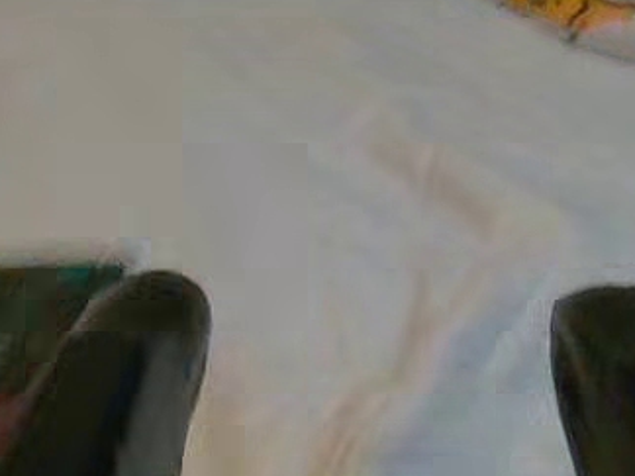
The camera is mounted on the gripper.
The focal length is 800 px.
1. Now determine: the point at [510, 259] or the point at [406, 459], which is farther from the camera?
point at [510, 259]
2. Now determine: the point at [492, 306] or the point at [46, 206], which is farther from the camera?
point at [46, 206]
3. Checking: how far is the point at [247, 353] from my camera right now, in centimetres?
32.4
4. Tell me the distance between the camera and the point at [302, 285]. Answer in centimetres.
36.3
